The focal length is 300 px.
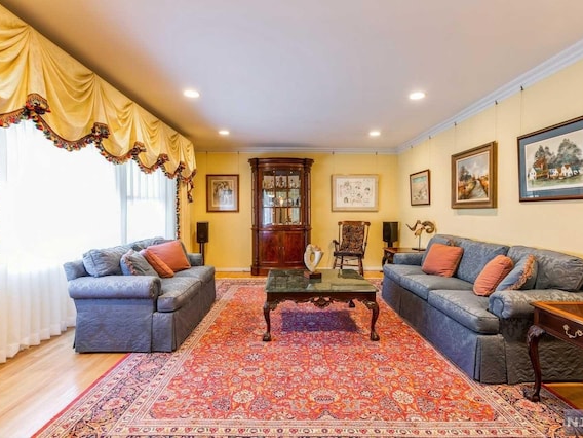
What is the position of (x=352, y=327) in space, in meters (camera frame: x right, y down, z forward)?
(0.65, 1.15, 3.17)

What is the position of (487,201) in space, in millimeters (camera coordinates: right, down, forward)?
(2251, -208, 3402)

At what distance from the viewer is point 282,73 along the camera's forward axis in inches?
108

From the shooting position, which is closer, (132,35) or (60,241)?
(132,35)

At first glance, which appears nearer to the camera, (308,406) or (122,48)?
(308,406)

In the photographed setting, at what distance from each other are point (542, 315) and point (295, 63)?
258cm

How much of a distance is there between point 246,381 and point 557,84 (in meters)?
3.52

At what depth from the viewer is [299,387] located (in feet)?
6.94

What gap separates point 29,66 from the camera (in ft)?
6.23

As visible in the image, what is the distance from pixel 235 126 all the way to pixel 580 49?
149 inches

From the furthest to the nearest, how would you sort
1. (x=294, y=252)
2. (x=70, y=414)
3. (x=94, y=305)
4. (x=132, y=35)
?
(x=294, y=252) > (x=94, y=305) > (x=132, y=35) > (x=70, y=414)

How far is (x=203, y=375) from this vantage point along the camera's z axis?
2280 mm

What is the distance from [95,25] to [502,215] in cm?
401

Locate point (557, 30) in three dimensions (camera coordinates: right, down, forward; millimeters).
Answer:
(1879, -1329, 2076)

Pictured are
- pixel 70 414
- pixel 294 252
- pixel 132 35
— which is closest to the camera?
pixel 70 414

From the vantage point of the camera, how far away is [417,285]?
3.14 meters

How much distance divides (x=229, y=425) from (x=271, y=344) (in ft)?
3.44

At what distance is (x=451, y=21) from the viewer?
1.97 meters

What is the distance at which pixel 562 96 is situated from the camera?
8.15 ft

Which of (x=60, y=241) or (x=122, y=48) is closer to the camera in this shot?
(x=122, y=48)

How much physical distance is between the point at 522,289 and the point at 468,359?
2.37ft

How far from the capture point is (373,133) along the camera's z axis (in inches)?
192

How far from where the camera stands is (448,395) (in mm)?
2009
